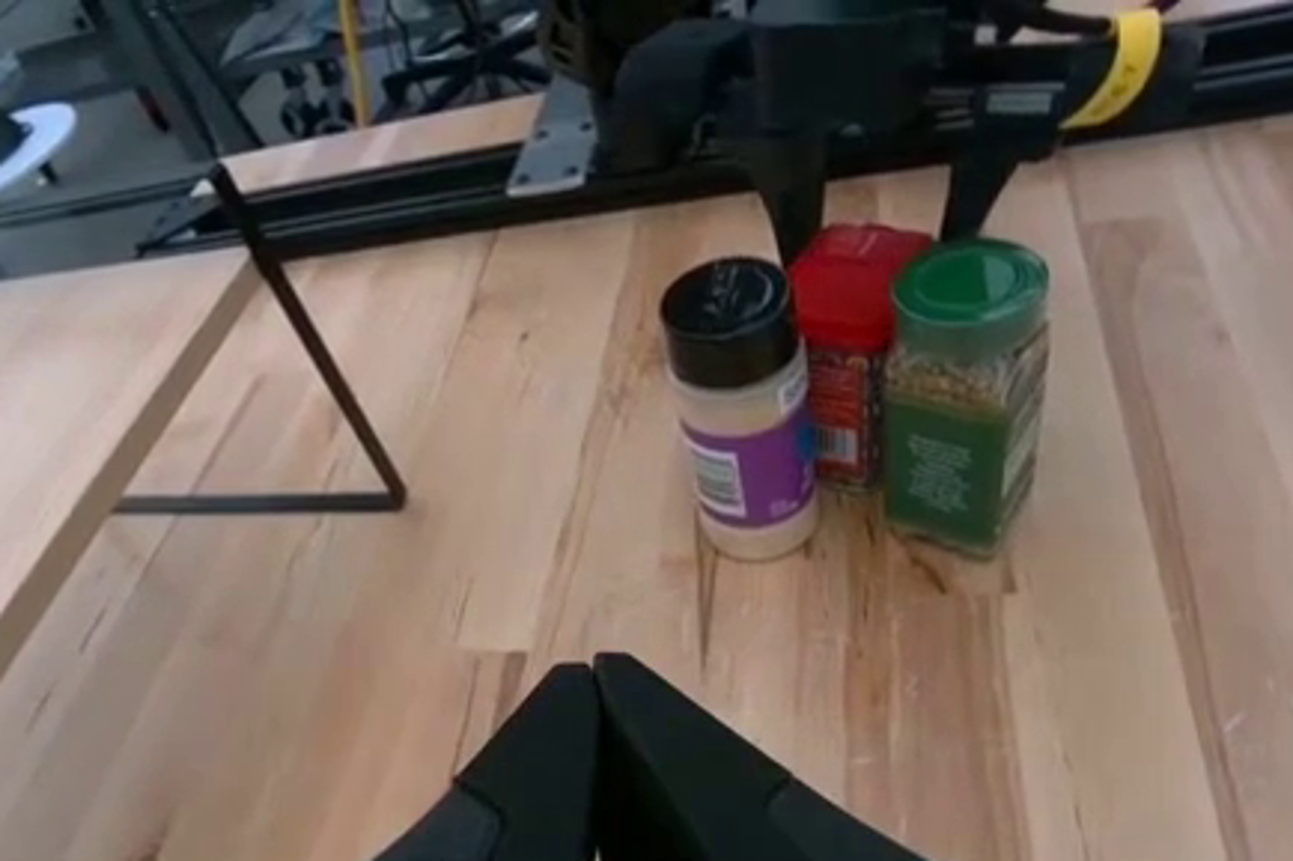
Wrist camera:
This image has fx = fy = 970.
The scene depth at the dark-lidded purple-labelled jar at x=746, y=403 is 32.9 cm.
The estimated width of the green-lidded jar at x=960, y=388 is 5.0 cm.
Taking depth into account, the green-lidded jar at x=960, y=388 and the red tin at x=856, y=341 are 5.1 cm apart.
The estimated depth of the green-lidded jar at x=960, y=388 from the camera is 30.1 cm.
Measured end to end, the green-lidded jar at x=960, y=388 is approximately 10.9 cm.
